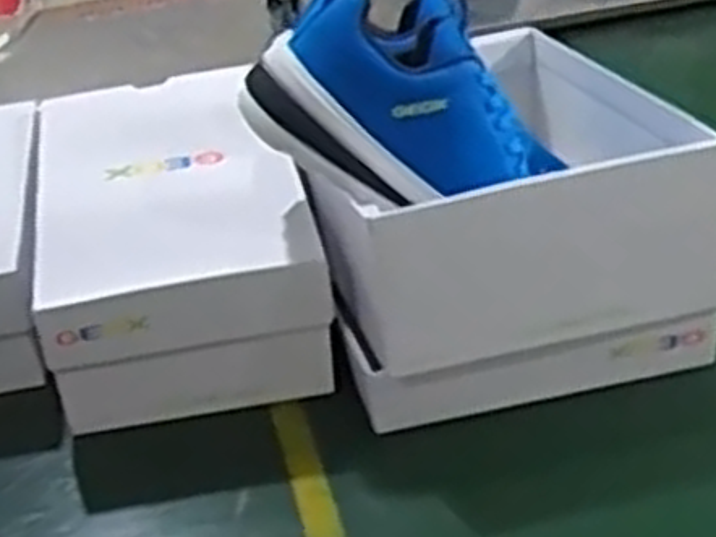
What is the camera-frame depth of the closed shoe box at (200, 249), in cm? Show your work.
Opposite edges: (184, 74), (181, 417)
True span across the line of sight ≈ 25.0 cm
Span in the image = sqrt((184 - 181)^2 + (417 - 74)^2) = 343 px
Focal length ≈ 1180 px
Depth = focal length * true span / span in the image = 1180 * 25.0 / 343 = 86.0 cm
